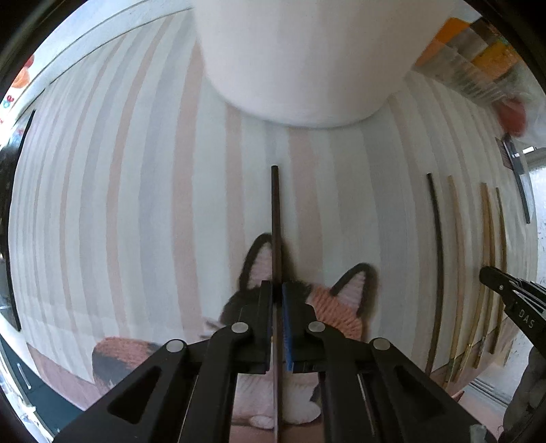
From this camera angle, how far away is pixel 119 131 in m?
0.113

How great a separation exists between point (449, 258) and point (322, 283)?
0.112 m

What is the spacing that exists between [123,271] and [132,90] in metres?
0.148

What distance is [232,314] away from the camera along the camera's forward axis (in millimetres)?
111

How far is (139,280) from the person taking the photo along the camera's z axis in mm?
110

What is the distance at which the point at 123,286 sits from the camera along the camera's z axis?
0.358 ft

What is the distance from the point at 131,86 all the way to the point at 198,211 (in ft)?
0.462

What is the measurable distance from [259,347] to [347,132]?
0.429 feet

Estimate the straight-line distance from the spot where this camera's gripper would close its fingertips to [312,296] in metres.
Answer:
0.027

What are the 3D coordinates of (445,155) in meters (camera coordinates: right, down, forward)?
(0.144, -0.065, 0.126)

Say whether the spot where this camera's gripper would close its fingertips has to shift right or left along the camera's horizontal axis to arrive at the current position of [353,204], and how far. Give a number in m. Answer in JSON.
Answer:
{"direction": "right", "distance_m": 0.047}

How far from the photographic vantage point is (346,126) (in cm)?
12.0

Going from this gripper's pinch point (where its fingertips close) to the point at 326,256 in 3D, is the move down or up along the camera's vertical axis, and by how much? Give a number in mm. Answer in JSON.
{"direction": "up", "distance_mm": 21}

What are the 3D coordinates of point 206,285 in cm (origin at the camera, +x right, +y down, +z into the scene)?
(-4.0, 3.1, 11.2)

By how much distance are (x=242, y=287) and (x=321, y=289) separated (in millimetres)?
45

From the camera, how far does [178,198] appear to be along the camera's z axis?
0.113m

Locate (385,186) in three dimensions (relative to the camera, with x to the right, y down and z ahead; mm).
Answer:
(71, -30, 120)

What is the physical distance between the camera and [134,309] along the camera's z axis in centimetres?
10.9

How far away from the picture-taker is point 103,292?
0.354 ft

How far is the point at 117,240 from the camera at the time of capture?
110 mm

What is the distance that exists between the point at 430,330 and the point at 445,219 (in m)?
0.089

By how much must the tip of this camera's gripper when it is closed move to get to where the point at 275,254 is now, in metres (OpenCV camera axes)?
(0.000, -0.022, -0.016)
